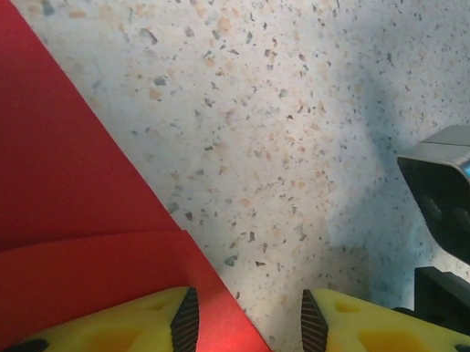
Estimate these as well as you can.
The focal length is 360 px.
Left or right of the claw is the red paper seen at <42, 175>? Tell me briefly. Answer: Left, I think.
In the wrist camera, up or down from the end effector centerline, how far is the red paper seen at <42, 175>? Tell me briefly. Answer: Shift 41 millimeters up to line up.
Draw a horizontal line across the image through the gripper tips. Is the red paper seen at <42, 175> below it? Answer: No.
